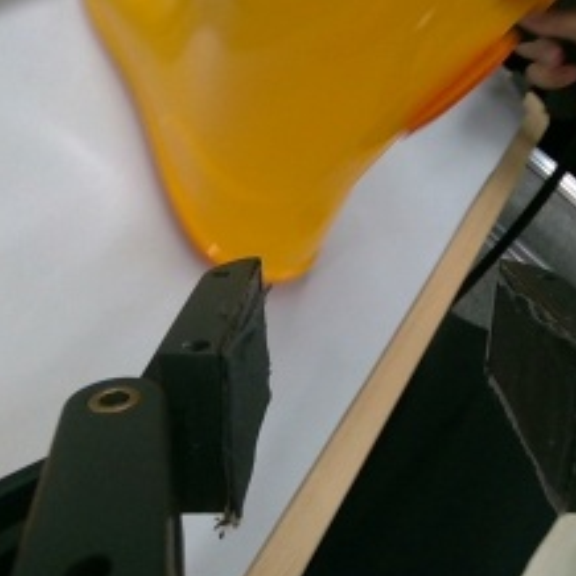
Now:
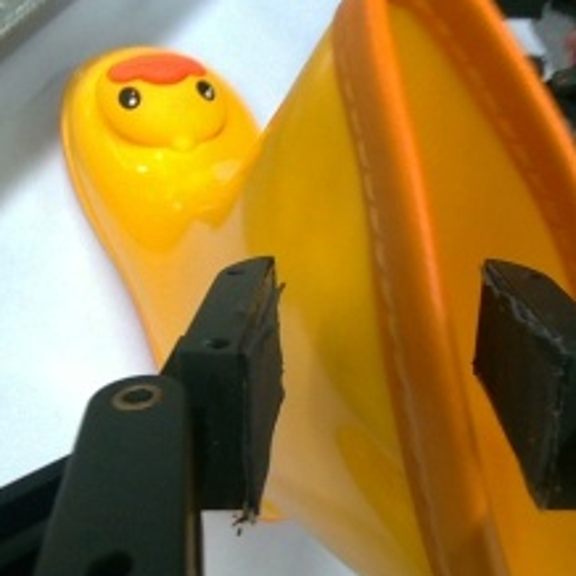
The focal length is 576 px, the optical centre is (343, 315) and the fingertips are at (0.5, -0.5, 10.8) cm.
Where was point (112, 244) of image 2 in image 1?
[113, 35]
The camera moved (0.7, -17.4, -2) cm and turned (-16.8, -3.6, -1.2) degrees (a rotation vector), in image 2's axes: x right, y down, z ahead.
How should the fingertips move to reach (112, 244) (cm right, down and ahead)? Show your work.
Match in image 1: (113, 35)
Lens distortion: small
With the camera's turn undone = (113, 35) rotated by (16.8, 3.6, 1.2) degrees = (118, -211)
Disparity in y = -211 − 244 = -455 px
Pixels from centre = -211 − 315 = -526 px
Depth = (focal length × move down − pixels from centre × move ahead) ÷ disparity = (576 × (-17.4) − (-526) × (-2)) ÷ (-455) = (-10022.4 − 1052) ÷ (-455) = -11074.4 ÷ (-455) = 24.3 cm
Right of the camera = (x − centre x) × depth ÷ focal length = (112 − 343) × 24.3 ÷ 576 = -9.7 cm
Down from the camera = (y − centre y) × depth ÷ focal length = (244 − 315) × 24.3 ÷ 576 = -3.0 cm
Offset = (right, down, depth) − fingertips = (-9.7, -3.0, 24.3) − (0.5, -0.5, 10.8) = (-10.2, -2.5, 13.5) cm
If I closed now, would that point be between the fingertips? no
